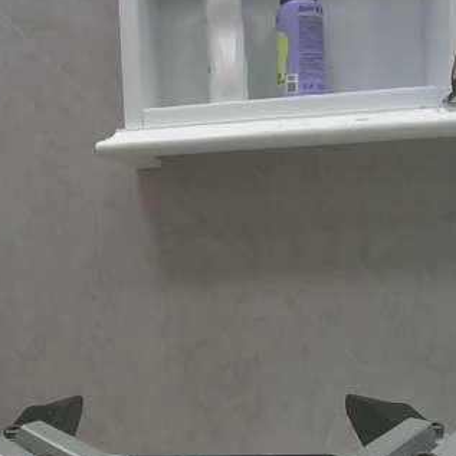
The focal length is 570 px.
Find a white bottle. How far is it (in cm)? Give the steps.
Location: (223, 25)
Edges: (205, 26), (243, 23)
Size in the image = sqrt((243 - 205)**2 + (26 - 23)**2) = 38 px
Actual size ~ 3.3 cm
Distance from the camera = focal length * actual size / size in the image = 570 * 3.3 / 38 = 49.5 cm
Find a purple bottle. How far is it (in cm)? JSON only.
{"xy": [302, 32], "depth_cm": 49.3}
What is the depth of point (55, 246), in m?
0.616
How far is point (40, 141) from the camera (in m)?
0.608
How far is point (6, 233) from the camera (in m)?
0.625
